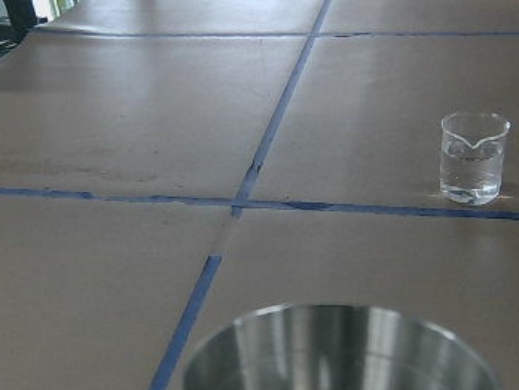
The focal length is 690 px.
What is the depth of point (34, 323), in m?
0.46
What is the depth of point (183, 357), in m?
0.42
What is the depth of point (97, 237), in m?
0.54
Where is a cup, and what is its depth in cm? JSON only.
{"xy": [473, 176], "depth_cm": 52.7}
